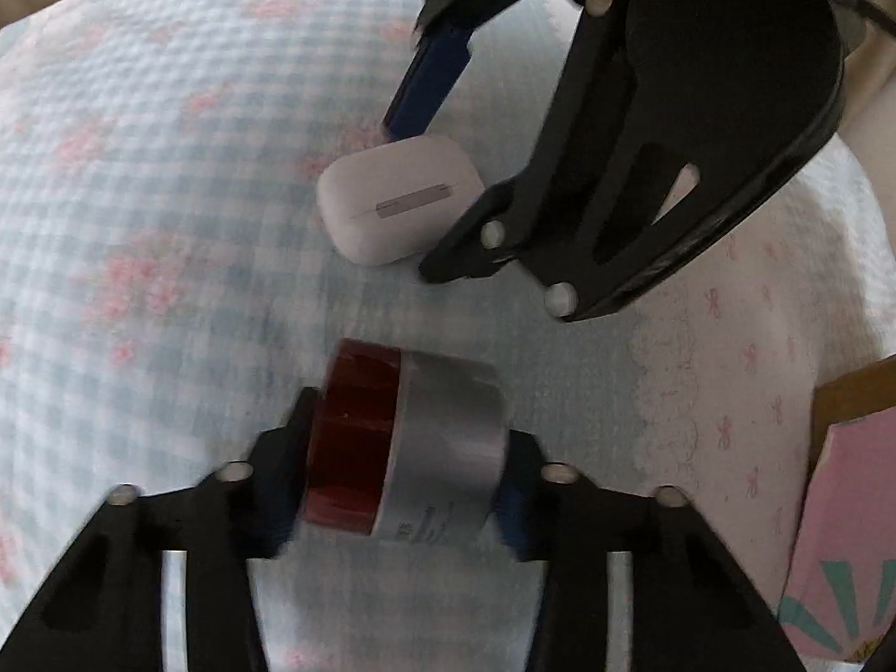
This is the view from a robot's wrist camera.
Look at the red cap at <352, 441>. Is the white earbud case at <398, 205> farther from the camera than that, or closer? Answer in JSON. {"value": "farther"}
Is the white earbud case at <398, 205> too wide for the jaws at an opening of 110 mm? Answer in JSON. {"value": false}
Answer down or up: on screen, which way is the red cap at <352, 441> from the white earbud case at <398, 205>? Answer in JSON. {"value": "down"}
